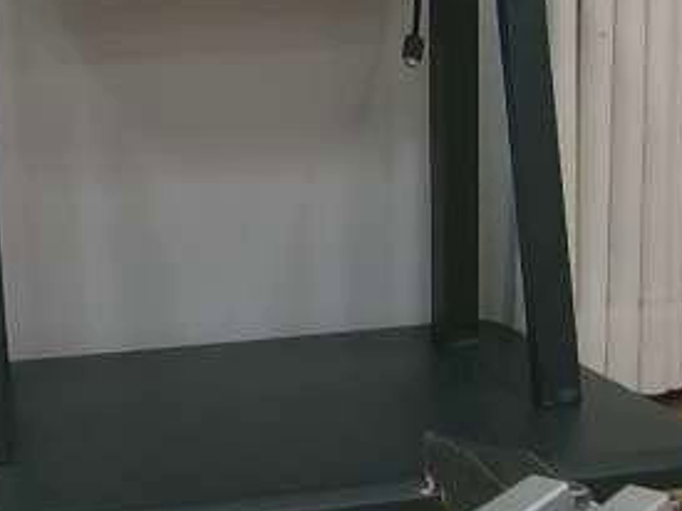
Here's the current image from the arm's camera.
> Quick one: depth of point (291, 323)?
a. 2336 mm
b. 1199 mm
b. 1199 mm
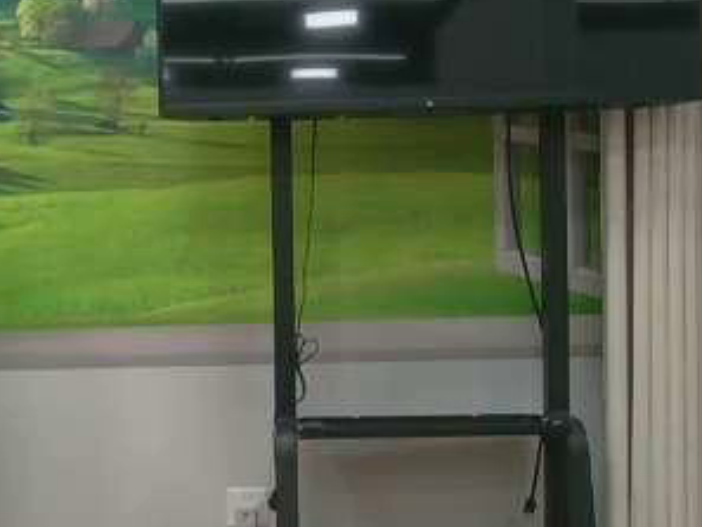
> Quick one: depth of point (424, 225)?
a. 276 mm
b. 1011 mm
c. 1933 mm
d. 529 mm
c. 1933 mm
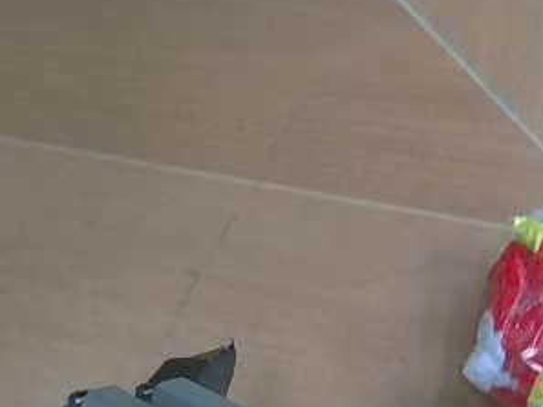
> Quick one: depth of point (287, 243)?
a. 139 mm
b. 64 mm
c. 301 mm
c. 301 mm
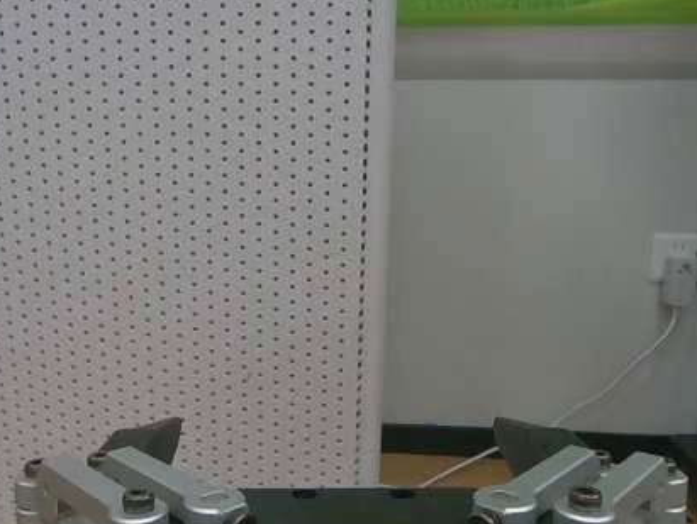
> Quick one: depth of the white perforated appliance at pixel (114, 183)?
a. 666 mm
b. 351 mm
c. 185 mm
a. 666 mm
